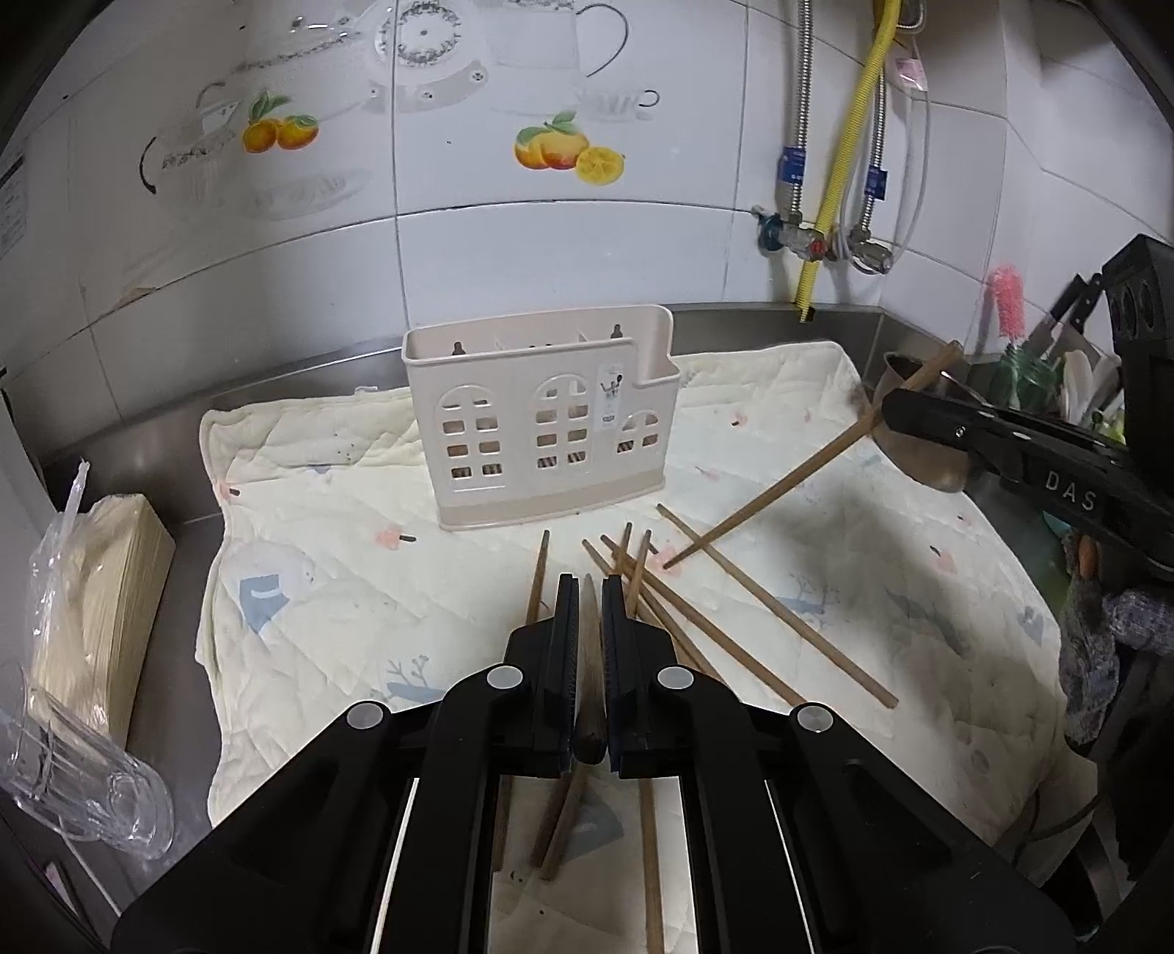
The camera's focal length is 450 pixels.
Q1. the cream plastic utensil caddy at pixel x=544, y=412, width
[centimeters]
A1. 18.3 centimeters

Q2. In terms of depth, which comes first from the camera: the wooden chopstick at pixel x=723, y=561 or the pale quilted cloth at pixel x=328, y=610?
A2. the pale quilted cloth

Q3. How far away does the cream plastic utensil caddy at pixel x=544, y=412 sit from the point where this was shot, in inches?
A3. 11.6 inches

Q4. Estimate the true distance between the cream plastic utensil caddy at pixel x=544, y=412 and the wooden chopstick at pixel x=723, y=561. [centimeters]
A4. 16.7 centimeters

